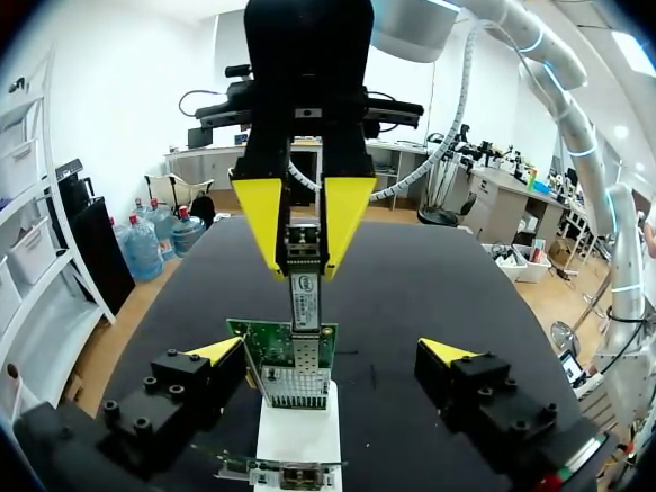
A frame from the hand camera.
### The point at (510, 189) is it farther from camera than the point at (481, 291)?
yes

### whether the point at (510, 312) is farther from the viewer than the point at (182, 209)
no

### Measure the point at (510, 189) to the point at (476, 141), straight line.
Roughly 1.33 metres in a straight line.

